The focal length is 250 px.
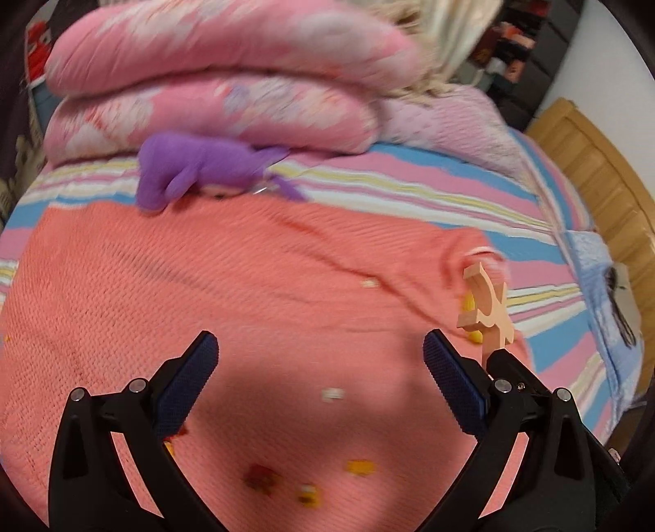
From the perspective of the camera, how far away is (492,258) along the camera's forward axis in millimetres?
381

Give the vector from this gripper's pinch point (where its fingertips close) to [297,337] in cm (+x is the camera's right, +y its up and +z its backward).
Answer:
(-2.7, -4.2, -12.4)

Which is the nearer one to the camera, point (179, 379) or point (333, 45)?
point (179, 379)

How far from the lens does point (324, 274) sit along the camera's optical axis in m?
0.292

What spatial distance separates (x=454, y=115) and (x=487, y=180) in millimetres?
204

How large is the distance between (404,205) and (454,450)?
0.381m

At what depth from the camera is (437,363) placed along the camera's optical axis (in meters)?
0.094

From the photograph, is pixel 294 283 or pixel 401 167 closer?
pixel 294 283

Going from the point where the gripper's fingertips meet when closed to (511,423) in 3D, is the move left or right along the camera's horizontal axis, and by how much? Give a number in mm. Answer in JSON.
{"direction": "right", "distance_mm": 53}

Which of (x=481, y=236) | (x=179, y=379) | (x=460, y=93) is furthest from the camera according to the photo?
(x=460, y=93)

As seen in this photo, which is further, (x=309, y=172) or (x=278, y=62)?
(x=309, y=172)

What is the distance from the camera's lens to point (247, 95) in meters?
0.305

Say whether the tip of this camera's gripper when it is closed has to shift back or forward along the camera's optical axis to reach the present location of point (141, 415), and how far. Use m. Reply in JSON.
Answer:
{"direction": "back", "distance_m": 0.081}

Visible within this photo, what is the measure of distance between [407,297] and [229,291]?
0.204 m

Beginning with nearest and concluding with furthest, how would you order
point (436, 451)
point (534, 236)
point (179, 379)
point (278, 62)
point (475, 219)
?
point (179, 379) → point (436, 451) → point (278, 62) → point (475, 219) → point (534, 236)

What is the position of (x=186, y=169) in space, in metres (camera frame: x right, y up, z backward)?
(-0.167, 0.114, -0.259)

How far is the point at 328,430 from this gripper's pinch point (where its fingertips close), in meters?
0.144

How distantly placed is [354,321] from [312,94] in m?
0.338

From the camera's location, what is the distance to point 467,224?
444 mm

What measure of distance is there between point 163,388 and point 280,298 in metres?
0.204

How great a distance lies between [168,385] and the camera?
0.220ft

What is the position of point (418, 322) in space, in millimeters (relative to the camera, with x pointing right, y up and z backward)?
(113, -71, -284)

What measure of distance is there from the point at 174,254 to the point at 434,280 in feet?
1.069

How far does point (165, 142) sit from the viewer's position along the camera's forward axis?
0.241 metres

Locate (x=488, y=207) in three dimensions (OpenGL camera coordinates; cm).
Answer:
(39.4, 13.3, -50.5)

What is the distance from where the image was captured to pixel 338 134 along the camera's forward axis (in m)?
0.392

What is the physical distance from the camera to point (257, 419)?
19.8 cm
